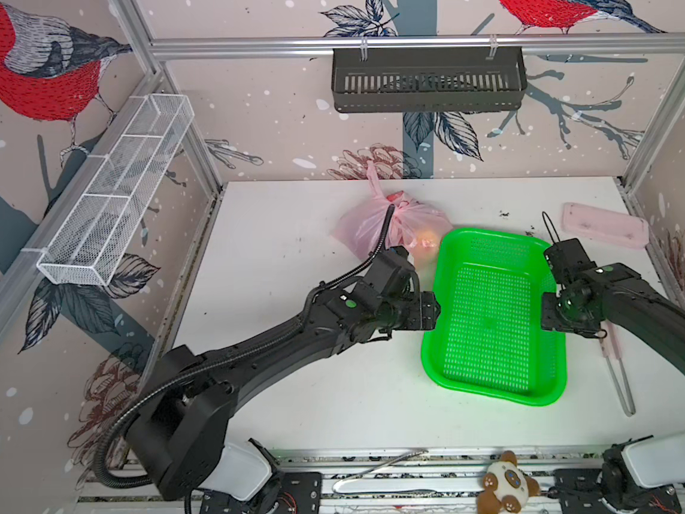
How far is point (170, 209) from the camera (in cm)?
109.5
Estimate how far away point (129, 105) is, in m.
0.900
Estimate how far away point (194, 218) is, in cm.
120.2
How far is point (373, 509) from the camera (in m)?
0.733
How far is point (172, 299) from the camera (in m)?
1.071
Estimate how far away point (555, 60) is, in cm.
103.2
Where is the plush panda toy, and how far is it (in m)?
(506, 485), 0.730 m
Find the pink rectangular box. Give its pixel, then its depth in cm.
(615, 226), 110.6 cm
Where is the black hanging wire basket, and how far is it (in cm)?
(364, 79), 97.4 cm
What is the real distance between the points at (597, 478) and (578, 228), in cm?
58.2
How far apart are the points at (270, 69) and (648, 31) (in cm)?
86.6
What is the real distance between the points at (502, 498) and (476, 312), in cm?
36.0
